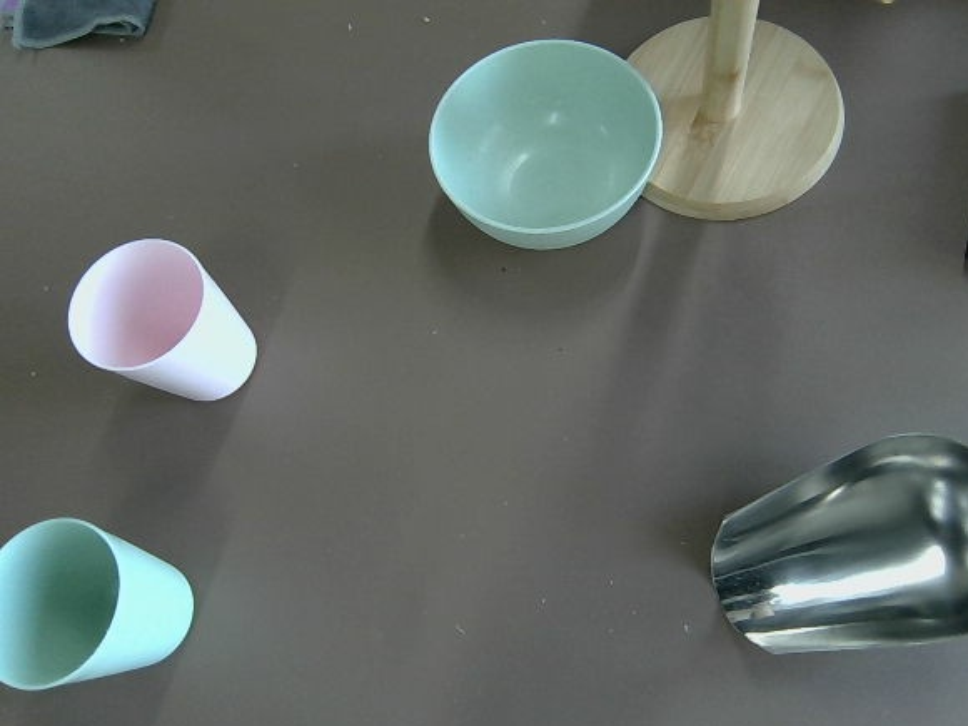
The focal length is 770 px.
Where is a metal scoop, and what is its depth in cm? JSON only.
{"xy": [903, 543], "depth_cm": 37.4}
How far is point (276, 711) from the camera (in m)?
0.411
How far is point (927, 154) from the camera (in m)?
0.477
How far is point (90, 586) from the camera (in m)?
0.427
